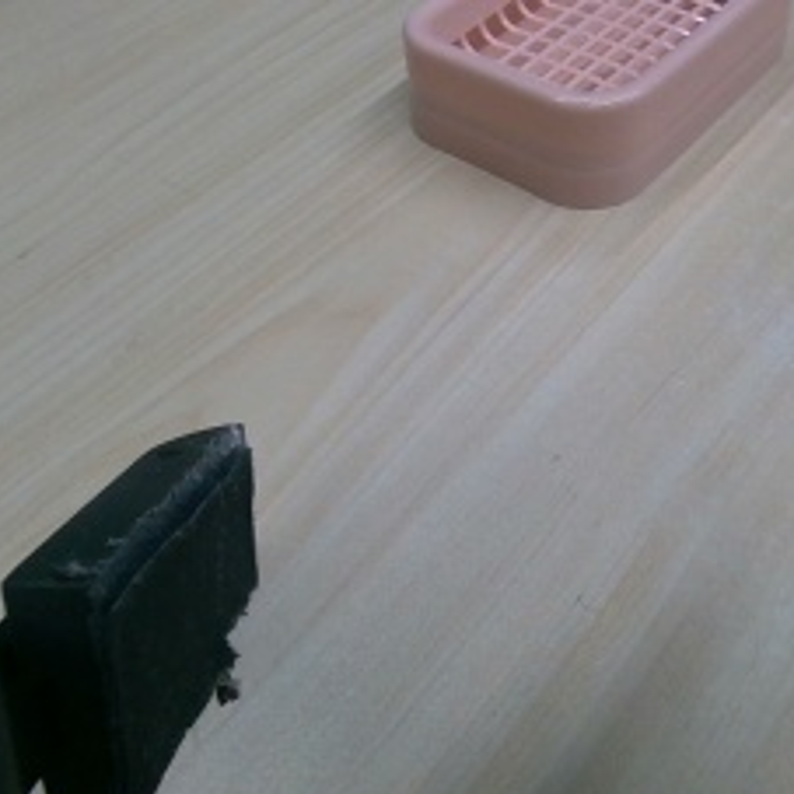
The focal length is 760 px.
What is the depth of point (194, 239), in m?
0.233
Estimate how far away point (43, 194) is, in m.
0.249
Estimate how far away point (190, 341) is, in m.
0.210
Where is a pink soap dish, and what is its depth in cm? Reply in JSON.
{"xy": [543, 113], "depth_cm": 21.0}
